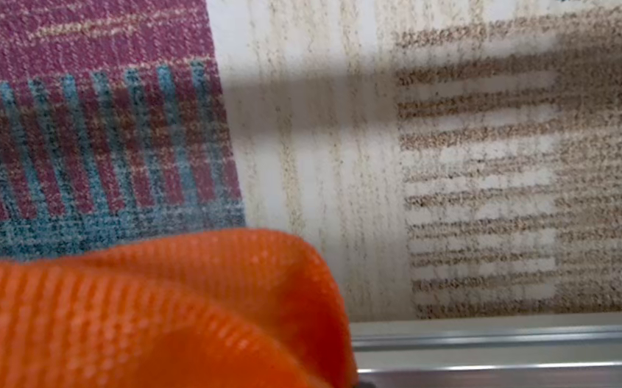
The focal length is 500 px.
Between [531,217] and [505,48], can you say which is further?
[531,217]

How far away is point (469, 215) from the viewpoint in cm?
22.6

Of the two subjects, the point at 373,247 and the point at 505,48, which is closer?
the point at 505,48

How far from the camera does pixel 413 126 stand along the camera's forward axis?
214mm

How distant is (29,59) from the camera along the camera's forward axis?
223 mm

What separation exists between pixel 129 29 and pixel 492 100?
159 millimetres

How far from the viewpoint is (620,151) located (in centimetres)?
20.7

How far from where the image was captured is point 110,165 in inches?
9.43

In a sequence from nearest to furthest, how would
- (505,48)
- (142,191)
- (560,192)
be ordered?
(505,48) → (560,192) → (142,191)

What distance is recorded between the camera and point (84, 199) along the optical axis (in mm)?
248

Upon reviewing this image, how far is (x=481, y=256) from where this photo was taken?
234 mm

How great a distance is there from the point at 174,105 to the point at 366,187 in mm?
93

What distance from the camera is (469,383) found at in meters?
0.201

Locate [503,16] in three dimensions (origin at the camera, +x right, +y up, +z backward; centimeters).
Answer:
(7.9, 6.8, -19.2)

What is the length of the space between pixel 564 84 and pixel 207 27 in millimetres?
153

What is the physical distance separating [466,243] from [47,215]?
0.666ft

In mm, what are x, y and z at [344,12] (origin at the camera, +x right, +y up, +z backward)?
(14, 71, -199)

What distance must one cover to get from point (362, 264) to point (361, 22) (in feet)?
0.350

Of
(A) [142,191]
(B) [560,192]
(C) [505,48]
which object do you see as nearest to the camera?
(C) [505,48]

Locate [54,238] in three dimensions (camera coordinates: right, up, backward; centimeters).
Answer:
(-12.6, -1.9, -25.9)

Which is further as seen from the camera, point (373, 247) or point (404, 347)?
point (373, 247)

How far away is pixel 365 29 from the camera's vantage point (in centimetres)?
20.1

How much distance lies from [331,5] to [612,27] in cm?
11.5
